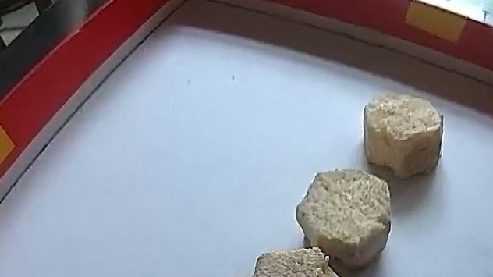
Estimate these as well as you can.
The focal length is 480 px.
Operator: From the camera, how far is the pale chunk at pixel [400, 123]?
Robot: Around 15.3 centimeters.
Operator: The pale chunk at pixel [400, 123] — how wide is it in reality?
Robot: roughly 2.6 centimeters
